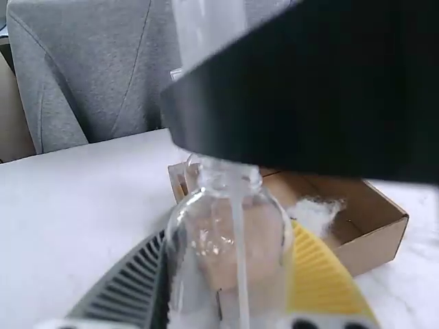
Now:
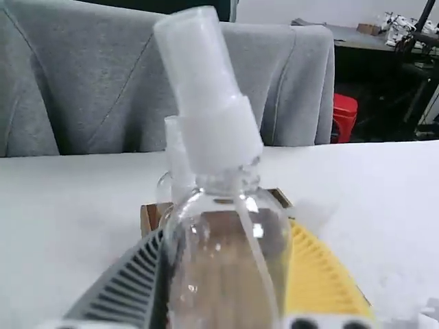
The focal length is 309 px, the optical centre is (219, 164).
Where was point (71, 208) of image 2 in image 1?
[108, 186]
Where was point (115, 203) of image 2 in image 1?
[147, 176]
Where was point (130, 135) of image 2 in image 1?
[150, 113]
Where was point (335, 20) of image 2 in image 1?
out of view
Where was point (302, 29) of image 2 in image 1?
out of view
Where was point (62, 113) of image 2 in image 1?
[84, 104]
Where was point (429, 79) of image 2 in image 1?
out of view
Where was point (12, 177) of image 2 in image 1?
[52, 169]
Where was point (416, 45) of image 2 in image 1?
out of view
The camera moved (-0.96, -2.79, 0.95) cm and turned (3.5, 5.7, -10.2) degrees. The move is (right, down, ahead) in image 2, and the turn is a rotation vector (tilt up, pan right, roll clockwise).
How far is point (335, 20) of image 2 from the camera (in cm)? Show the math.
Match in image 1: out of view, so can't triangulate
Estimated depth: about 211.1 cm
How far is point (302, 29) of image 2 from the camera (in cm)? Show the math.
Match in image 1: out of view, so can't triangulate
Estimated depth: about 46.0 cm
